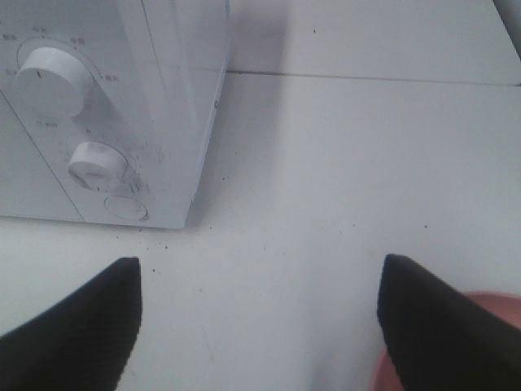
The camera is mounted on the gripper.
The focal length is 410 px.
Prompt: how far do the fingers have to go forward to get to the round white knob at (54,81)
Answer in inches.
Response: 5.1 inches.

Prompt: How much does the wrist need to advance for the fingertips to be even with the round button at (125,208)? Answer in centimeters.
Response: 21.9 centimeters.

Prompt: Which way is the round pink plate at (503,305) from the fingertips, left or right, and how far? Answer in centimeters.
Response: 18.9 centimeters right.

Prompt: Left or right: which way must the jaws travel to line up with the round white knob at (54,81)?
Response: Left.

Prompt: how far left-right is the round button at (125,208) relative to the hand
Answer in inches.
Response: 4.4 inches left.

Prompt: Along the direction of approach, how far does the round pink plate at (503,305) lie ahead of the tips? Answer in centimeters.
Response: 15.3 centimeters.

